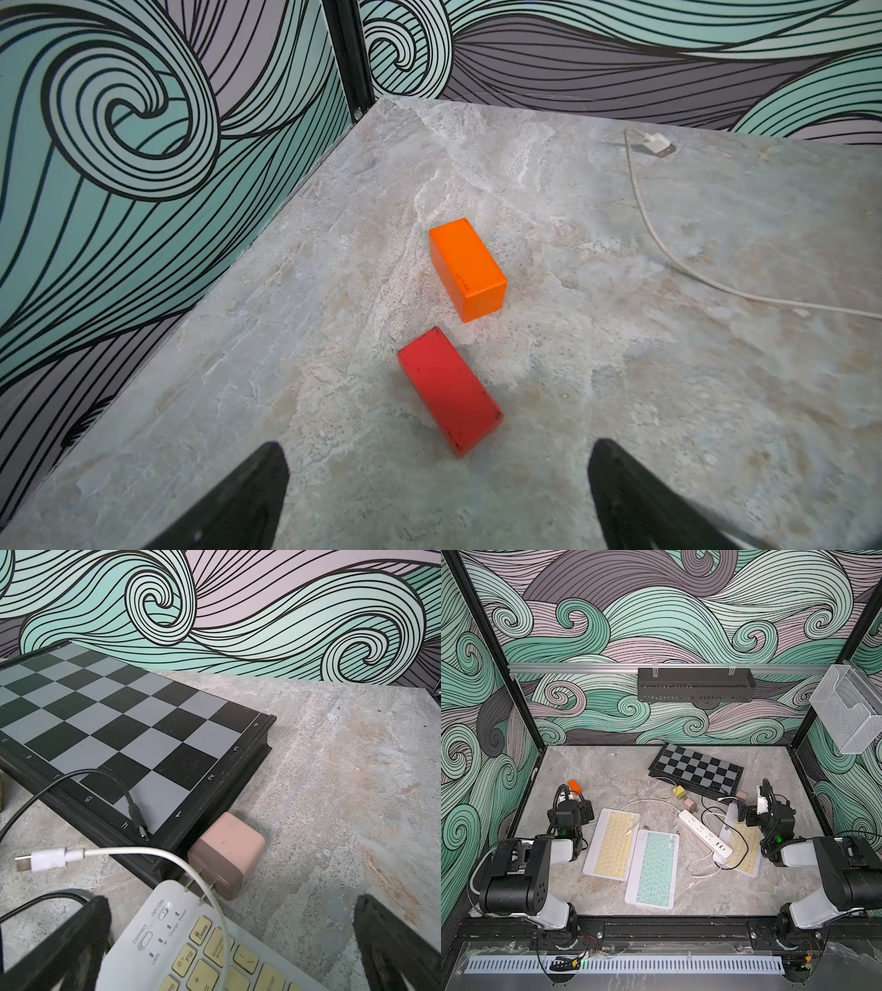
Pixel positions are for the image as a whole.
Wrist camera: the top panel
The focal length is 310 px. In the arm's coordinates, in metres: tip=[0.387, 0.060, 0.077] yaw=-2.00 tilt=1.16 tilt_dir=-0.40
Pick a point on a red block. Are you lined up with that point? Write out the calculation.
Red block: pixel (447, 391)
Where the gripper would land if lowered straight down: (443, 490)
Offset right in the picture ≈ 0.003 m
Offset up in the picture ≈ 0.041 m
Picture right, in the arm's axes = (cos(yaw), sin(yaw)) = (cos(-2.00), sin(-2.00)) = (-0.416, -0.909)
Picture up, in the arm's axes = (-sin(yaw), cos(yaw)) = (0.909, -0.416)
Move = offset right * picture right + offset up * picture up = 0.003 * (-0.416, -0.909) + 0.041 * (0.909, -0.416) = (0.036, -0.020) m
New position = tip + move = (0.387, 0.060) + (0.036, -0.020) = (0.423, 0.040) m
Distance to move = sqrt(0.036^2 + (-0.020)^2) = 0.041 m
Lined up (within 0.02 m)? 0.041 >= 0.02, so no
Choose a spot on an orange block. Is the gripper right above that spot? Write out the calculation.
Orange block: pixel (467, 270)
Where the gripper would land if lowered straight down: (443, 490)
Offset right in the picture ≈ 0.018 m
Offset up in the picture ≈ 0.106 m
Picture right, in the arm's axes = (cos(yaw), sin(yaw)) = (cos(-2.00), sin(-2.00)) = (-0.416, -0.909)
Picture up, in the arm's axes = (-sin(yaw), cos(yaw)) = (0.909, -0.416)
Move = offset right * picture right + offset up * picture up = 0.018 * (-0.416, -0.909) + 0.106 * (0.909, -0.416) = (0.089, -0.060) m
New position = tip + move = (0.387, 0.060) + (0.089, -0.060) = (0.476, 0.000) m
Distance to move = sqrt(0.089^2 + (-0.060)^2) = 0.107 m
Lined up (within 0.02 m)? 0.107 >= 0.02, so no
